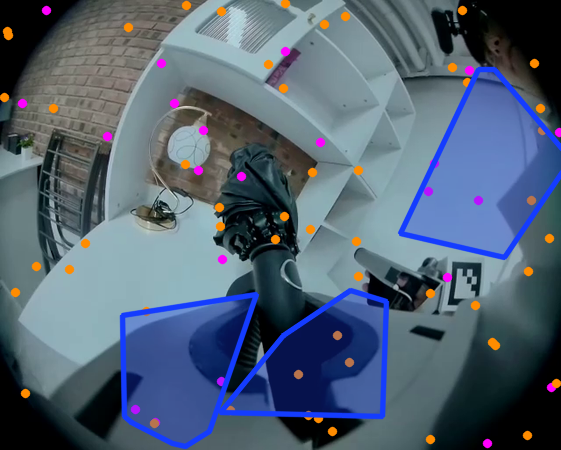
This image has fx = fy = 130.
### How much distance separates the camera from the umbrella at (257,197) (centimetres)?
10.9

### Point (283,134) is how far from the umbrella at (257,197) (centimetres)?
57.2

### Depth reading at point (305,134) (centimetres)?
42.2

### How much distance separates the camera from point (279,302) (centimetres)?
8.5

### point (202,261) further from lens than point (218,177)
No

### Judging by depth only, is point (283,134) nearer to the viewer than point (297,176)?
Yes

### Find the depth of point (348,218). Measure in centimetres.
71.1

